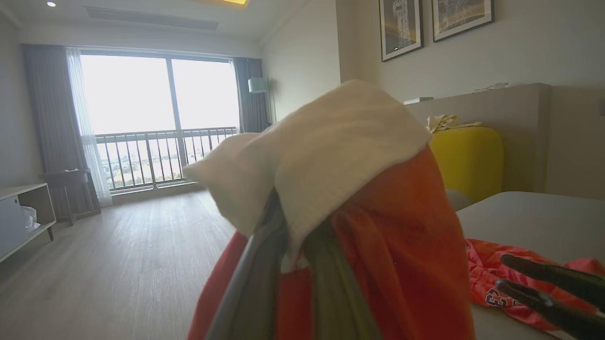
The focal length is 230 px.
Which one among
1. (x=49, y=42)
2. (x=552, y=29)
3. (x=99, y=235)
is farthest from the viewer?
(x=49, y=42)

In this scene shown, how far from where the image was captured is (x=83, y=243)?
1748 mm

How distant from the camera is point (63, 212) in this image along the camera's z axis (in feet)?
7.391

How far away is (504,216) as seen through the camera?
75.3 cm

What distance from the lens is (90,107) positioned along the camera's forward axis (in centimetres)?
273.7

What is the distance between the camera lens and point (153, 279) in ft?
3.963

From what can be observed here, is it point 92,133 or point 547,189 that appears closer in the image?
point 547,189

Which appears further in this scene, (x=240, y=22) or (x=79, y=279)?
(x=240, y=22)

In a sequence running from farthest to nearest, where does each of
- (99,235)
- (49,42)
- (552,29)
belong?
(49,42) → (99,235) → (552,29)

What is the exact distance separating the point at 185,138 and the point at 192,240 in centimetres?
210.6

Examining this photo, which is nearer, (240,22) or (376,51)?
(376,51)

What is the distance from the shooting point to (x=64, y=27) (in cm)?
244.2

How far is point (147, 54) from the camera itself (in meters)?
3.023

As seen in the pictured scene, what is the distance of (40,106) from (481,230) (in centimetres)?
382.9

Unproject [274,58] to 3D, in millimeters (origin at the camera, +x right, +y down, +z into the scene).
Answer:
(-382, -1526, 3371)

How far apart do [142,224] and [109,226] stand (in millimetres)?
334

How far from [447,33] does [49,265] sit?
10.297ft

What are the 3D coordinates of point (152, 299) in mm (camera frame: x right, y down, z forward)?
(-686, 633, 1056)

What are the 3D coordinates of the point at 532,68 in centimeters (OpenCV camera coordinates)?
(133.3, -54.8, 126.8)

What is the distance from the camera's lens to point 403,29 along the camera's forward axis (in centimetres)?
192.0

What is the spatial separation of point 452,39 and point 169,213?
2.918 metres

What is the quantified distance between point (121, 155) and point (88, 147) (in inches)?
14.76

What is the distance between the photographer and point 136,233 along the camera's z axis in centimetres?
190.6
